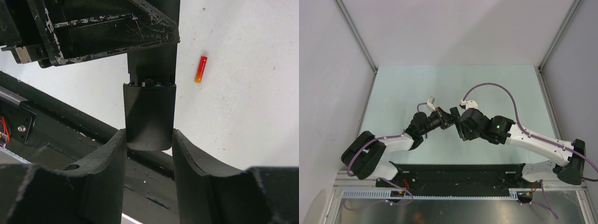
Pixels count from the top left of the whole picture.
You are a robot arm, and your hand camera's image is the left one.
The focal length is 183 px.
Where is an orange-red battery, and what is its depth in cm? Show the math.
Pixel: (201, 69)
Endpoints: (197, 82), (204, 56)
Size in the image = √((204 − 197)² + (82 − 56)²) = 27 px
Physical size ≈ 4.4 cm
Depth = focal length × physical size / size in the image = 183 × 4.4 / 27 = 29.8 cm
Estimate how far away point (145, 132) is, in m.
0.145
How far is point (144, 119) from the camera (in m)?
0.140
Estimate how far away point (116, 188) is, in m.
0.091
